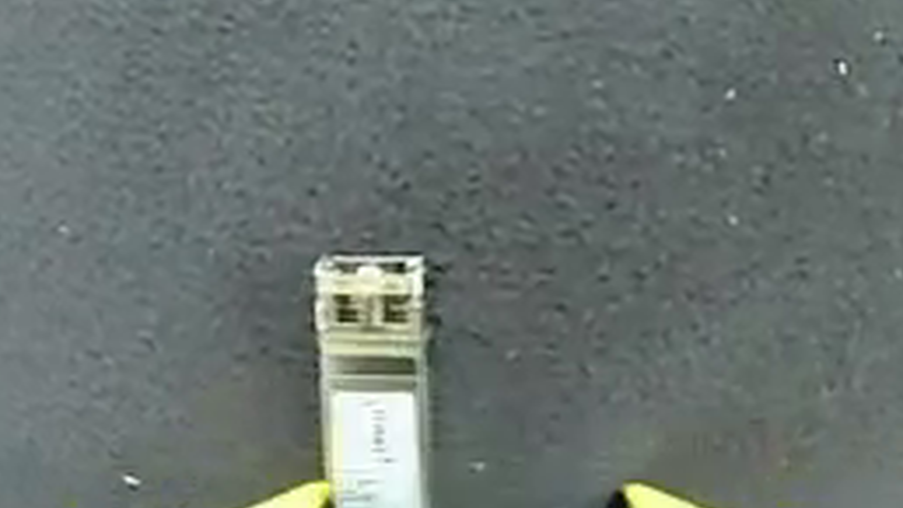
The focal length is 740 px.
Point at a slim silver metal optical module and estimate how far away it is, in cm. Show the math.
Location: (365, 296)
Opposite edges: (323, 446), (428, 443)
Span in pixels = sqrt((428 - 323)**2 + (446 - 443)**2) = 105 px
Actual span ~ 1.5 cm
Distance = focal length * actual span / span in pixels = 740 * 1.5 / 105 = 10.6 cm
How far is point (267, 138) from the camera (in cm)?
10.5
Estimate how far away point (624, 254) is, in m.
0.104
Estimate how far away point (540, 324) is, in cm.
10.4
